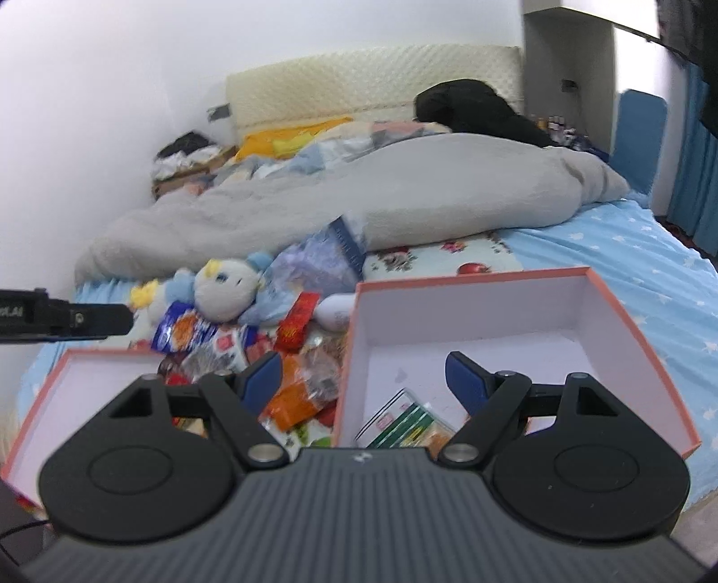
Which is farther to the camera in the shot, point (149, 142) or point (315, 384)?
point (149, 142)

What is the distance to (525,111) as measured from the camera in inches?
69.19

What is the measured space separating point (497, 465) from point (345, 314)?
1.502 feet

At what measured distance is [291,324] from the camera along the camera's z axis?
52.6cm

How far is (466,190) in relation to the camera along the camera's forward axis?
0.736 meters

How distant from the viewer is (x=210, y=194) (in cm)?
87.9

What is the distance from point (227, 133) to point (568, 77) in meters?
2.309

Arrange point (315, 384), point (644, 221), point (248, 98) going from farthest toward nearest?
point (248, 98) > point (644, 221) > point (315, 384)

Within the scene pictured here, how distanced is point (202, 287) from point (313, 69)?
169.5cm

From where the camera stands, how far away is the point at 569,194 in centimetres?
73.7

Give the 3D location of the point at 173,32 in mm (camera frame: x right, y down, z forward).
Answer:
(-1307, -1680, 1525)

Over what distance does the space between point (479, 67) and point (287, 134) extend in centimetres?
121.8

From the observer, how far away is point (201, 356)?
446 millimetres

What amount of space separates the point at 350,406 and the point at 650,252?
2.596 feet

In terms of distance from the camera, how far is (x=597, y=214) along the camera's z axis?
762 mm

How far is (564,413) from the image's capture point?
64 millimetres

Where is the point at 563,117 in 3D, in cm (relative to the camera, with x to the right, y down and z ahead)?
(131.6, -106.5, 173.4)

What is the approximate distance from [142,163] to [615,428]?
7.146 feet

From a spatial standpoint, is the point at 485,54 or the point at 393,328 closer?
the point at 393,328

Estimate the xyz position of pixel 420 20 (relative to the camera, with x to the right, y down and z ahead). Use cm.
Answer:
(33.5, -154.5, 154.0)

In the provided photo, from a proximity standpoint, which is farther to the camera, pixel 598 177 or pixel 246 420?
pixel 598 177

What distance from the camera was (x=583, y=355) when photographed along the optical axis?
1.367 feet

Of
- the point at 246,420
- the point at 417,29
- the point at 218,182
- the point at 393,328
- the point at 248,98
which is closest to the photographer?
the point at 246,420
